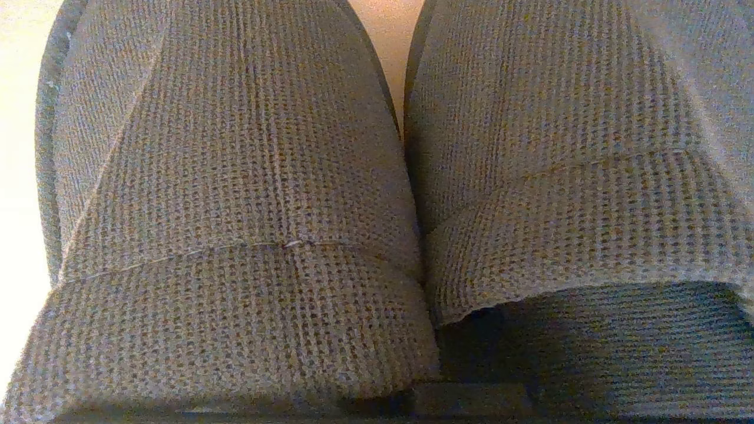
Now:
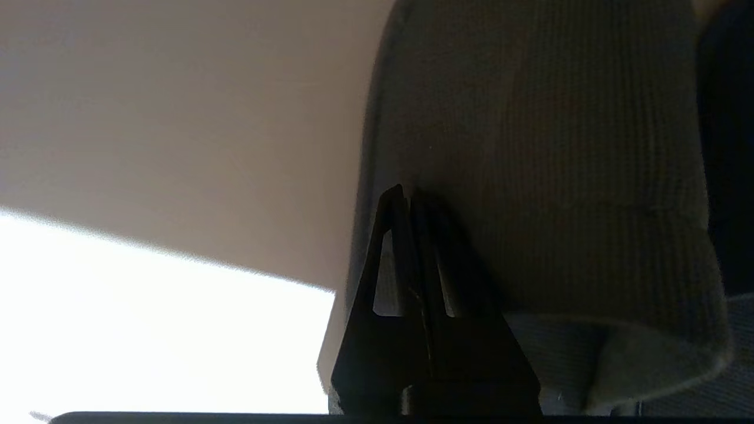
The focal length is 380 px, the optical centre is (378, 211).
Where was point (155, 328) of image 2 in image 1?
out of view
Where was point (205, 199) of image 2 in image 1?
out of view
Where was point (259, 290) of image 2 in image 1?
out of view
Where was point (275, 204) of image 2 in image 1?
out of view
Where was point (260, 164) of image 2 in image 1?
out of view
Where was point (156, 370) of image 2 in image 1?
out of view
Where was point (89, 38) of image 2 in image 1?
out of view
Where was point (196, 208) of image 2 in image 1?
out of view
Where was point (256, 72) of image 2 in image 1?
out of view
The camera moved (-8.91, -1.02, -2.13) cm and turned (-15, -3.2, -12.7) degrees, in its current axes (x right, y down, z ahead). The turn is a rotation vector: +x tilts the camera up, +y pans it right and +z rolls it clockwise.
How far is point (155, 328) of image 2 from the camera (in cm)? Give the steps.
Same point in image 1: out of view, so can't triangulate
Estimated depth: about 15.0 cm
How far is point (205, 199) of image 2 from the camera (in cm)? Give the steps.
Same point in image 1: out of view, so can't triangulate
Estimated depth: about 15.2 cm
